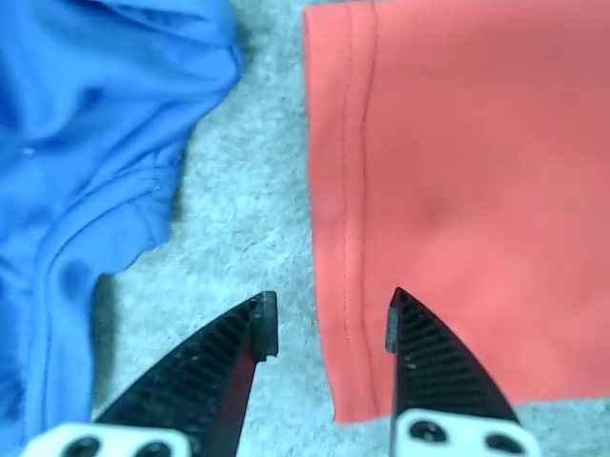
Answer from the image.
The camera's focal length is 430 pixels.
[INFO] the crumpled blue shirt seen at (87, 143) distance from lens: 13 centimeters
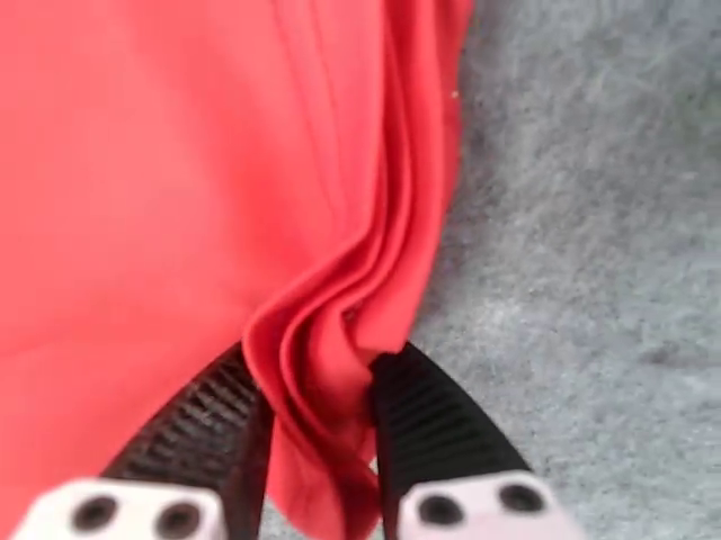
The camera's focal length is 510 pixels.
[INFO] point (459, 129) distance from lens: 10 centimeters
